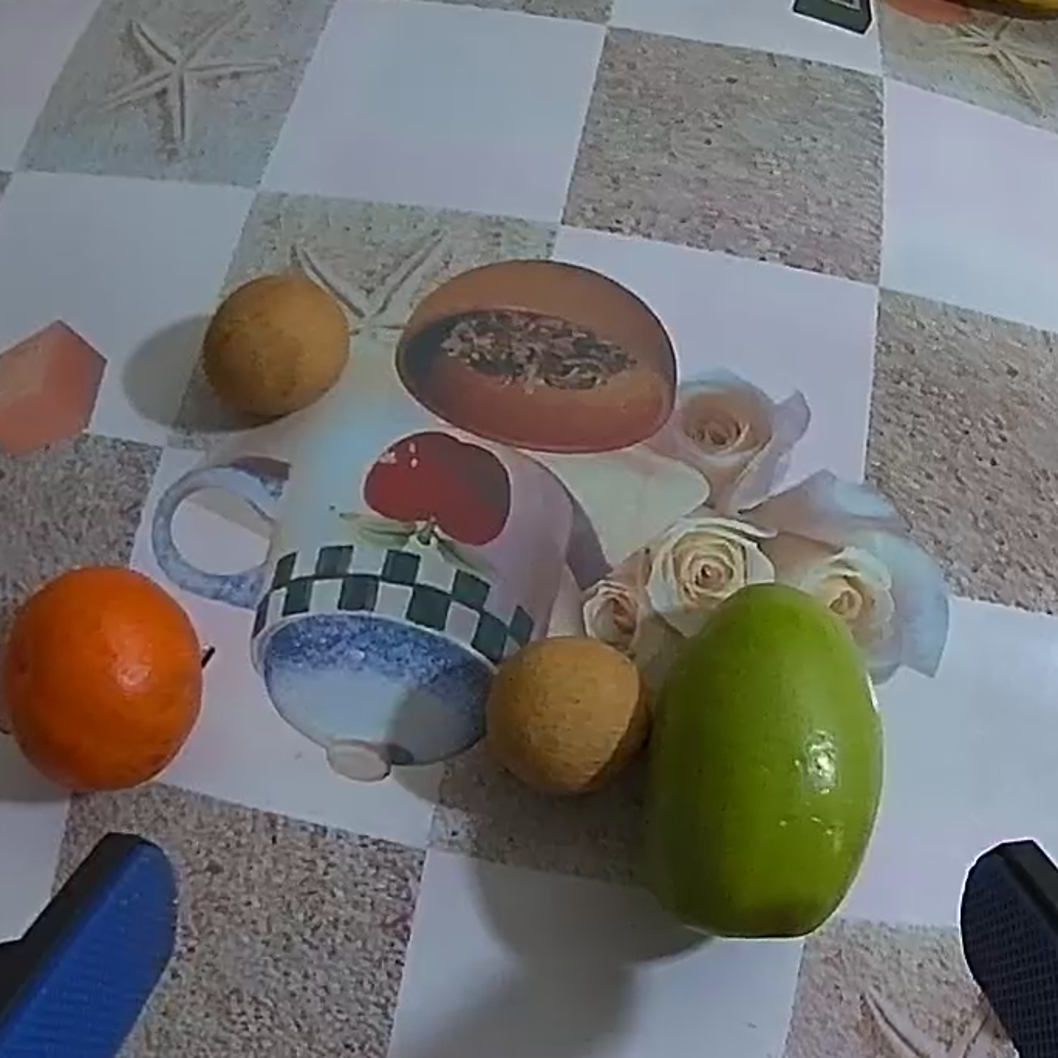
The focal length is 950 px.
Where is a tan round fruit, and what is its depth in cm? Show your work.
Location: (565, 716)
Endpoints: (544, 790), (595, 636)
Span in pixels = √((595 - 544)² + (790 - 636)²) = 162 px
Physical span ≈ 2.5 cm
Distance = focal length × physical span / span in pixels = 950 × 2.5 / 162 = 14.7 cm
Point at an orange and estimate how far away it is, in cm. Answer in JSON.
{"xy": [101, 678], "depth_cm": 13.0}
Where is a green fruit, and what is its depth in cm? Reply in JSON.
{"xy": [763, 760], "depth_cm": 12.8}
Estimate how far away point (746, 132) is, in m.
0.192
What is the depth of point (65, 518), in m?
0.167
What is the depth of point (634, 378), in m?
0.177
